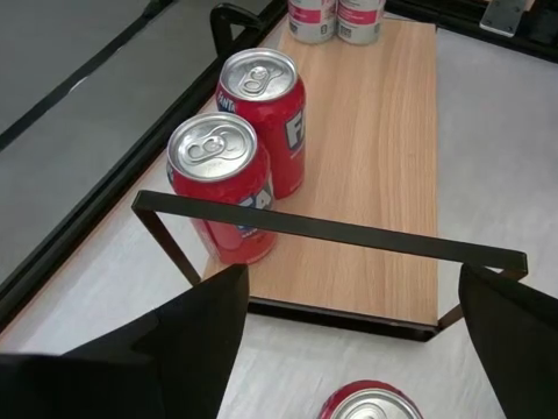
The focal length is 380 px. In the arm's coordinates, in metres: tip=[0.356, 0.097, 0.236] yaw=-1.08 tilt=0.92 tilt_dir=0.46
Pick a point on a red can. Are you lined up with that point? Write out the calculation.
Red can: pixel (259, 86)
Where the gripper would land if lowered vertically: (318, 394)
Offset right in the image ~ -0.046 m
Offset up in the image ~ 0.166 m
Image right, in the arm's axes = (cos(yaw), sin(yaw)) = (cos(-1.08), sin(-1.08)) = (0.471, -0.882)
Image up, in the arm's axes = (-sin(yaw), cos(yaw)) = (0.882, 0.471)
Move = offset right * image right + offset up * image up = -0.046 * (0.471, -0.882) + 0.166 * (0.882, 0.471) = (0.125, 0.119) m
Goal = tip + move = (0.356, 0.097) + (0.125, 0.119) = (0.481, 0.216) m
Length of the move = sqrt(0.125**2 + 0.119**2) = 0.173 m
Lined up (within 0.02 m)? 0.173 >= 0.02, so no
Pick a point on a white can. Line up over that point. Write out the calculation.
White can: pixel (363, 25)
Where the gripper would land if lowered vertically: (318, 394)
Offset right in the image ~ 0.051 m
Offset up in the image ~ 0.386 m
Image right, in the arm's axes = (cos(yaw), sin(yaw)) = (cos(-1.08), sin(-1.08)) = (0.471, -0.882)
Image up, in the arm's axes = (-sin(yaw), cos(yaw)) = (0.882, 0.471)
Move = offset right * image right + offset up * image up = 0.051 * (0.471, -0.882) + 0.386 * (0.882, 0.471) = (0.364, 0.137) m
Goal = tip + move = (0.356, 0.097) + (0.364, 0.137) = (0.720, 0.234) m
Length of the move = sqrt(0.364**2 + 0.137**2) = 0.389 m
Already lined up (within 0.02 m)? 0.389 >= 0.02, so no
